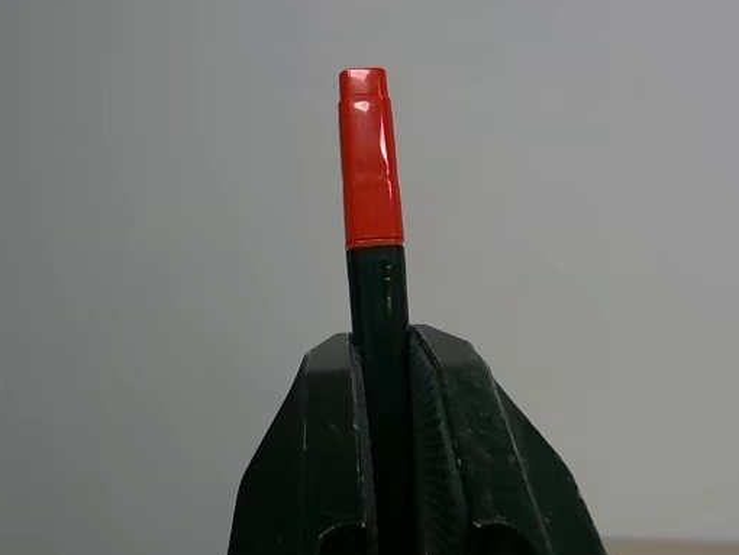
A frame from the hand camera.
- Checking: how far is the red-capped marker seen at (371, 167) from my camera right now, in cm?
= 10
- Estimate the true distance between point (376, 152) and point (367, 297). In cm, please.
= 3
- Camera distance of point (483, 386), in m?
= 0.07
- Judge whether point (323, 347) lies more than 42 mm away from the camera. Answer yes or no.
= Yes.
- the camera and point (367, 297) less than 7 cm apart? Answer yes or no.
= No.
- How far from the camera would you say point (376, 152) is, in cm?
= 11
